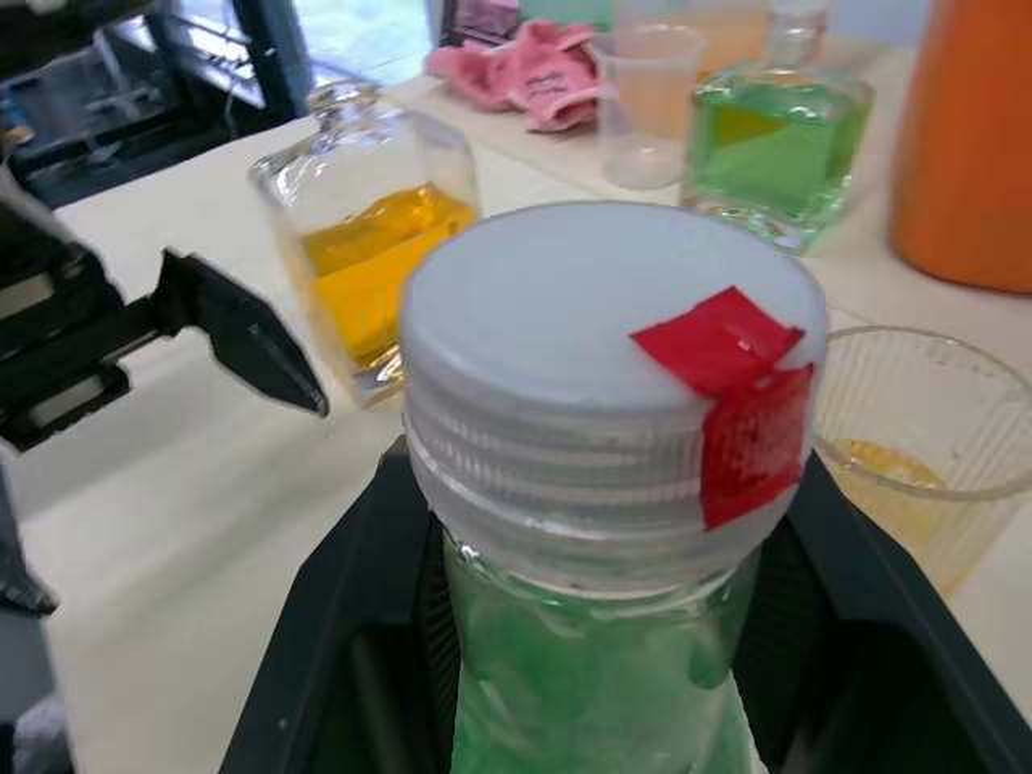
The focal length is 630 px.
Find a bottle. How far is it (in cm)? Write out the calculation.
Pixel: (779, 120)
Opposite edges: (693, 94), (859, 140)
Apparent size = √((859 − 693)² + (140 − 94)²) = 172 px
Actual size ≈ 10.0 cm
Depth = focal length × actual size ÷ apparent size = 630 × 10.0 ÷ 172 = 36.6 cm
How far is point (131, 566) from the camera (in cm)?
26.4
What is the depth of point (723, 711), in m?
0.07
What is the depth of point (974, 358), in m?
0.19
